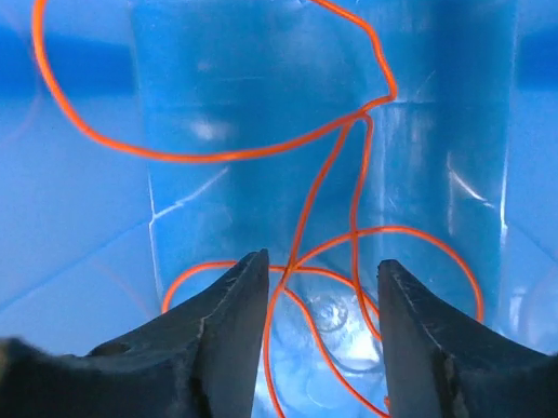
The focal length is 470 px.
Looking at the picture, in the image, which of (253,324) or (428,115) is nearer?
(253,324)

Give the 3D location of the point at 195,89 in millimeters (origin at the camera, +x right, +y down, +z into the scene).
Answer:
(-28, -41, 163)

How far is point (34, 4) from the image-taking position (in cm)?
11.5

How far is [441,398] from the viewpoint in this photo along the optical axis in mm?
62

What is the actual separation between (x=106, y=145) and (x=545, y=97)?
128 millimetres

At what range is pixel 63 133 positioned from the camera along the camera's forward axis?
0.12 metres

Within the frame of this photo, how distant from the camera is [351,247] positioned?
0.552 feet

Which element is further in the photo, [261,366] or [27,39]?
[261,366]

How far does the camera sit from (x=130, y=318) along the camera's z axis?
15.9cm

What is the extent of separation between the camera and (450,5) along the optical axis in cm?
14.2

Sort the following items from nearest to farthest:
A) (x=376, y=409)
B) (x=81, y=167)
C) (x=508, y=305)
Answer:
(x=81, y=167) < (x=508, y=305) < (x=376, y=409)

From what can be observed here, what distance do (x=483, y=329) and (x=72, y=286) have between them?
104 millimetres

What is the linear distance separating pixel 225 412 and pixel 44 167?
7.2cm

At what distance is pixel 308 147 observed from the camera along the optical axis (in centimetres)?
16.2

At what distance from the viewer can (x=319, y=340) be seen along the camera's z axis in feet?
0.59

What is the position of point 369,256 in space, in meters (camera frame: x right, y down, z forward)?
(0.033, 0.017, 0.168)

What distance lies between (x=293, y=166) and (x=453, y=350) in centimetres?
10.2

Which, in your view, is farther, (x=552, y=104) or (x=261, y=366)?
(x=261, y=366)

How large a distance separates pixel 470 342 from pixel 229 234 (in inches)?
4.37

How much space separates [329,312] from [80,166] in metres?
0.10

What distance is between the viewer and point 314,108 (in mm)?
158

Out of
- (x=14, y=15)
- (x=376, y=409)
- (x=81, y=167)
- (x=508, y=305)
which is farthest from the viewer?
(x=376, y=409)

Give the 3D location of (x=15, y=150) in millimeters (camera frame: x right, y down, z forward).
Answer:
(-57, -13, 109)
